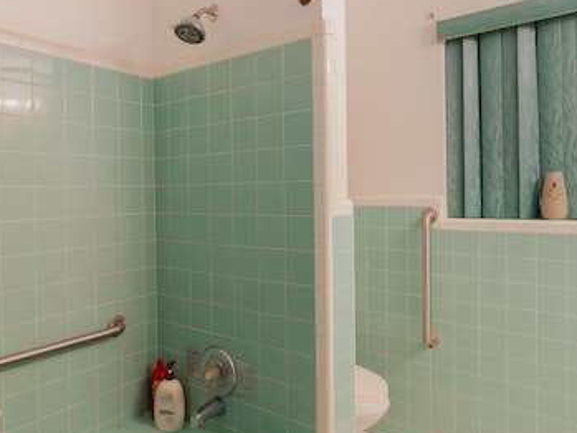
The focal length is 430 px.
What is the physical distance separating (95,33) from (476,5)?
65.2 inches

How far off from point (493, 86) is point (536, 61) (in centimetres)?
19

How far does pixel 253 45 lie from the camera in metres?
1.33

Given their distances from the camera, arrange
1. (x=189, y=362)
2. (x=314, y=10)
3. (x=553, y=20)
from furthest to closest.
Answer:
1. (x=553, y=20)
2. (x=189, y=362)
3. (x=314, y=10)

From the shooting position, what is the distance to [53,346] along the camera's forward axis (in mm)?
1281

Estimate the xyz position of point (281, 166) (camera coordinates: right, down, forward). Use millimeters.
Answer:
(-23, -155, 1302)

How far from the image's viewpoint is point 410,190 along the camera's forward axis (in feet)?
7.24

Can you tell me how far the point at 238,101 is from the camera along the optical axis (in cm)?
137

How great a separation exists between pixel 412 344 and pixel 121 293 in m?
1.43

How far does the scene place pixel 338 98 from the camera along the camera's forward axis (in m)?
1.28

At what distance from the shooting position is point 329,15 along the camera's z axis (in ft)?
4.08

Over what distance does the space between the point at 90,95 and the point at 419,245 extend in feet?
5.24

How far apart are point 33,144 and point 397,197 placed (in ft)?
5.37

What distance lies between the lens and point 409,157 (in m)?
2.21

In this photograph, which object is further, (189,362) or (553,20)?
(553,20)

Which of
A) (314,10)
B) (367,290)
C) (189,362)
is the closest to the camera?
(314,10)

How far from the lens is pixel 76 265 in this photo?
1.38m

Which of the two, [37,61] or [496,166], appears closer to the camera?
[37,61]

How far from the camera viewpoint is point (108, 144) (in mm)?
1454

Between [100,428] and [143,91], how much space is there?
120 cm

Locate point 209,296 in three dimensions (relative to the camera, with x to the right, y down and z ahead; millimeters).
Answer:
(-278, 274, 1488)

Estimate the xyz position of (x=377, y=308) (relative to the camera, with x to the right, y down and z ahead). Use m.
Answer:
(0.45, 0.47, 2.28)
